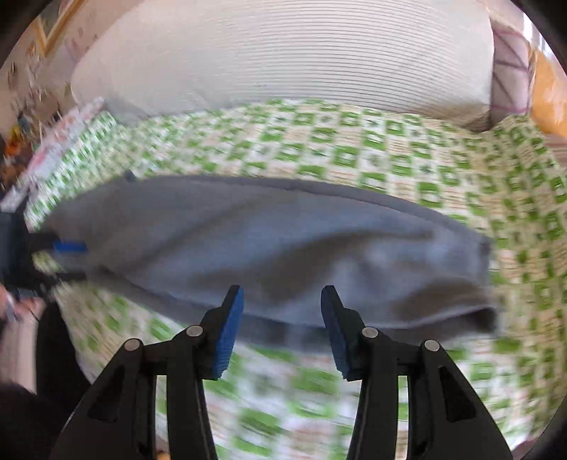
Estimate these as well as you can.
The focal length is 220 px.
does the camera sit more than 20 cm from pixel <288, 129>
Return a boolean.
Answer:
True
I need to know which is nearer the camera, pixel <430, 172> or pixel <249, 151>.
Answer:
Pixel <430, 172>.
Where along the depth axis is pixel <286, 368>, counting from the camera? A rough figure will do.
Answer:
15 cm.
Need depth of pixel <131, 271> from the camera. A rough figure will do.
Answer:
21 cm.
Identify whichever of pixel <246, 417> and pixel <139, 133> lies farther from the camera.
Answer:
Pixel <139, 133>.
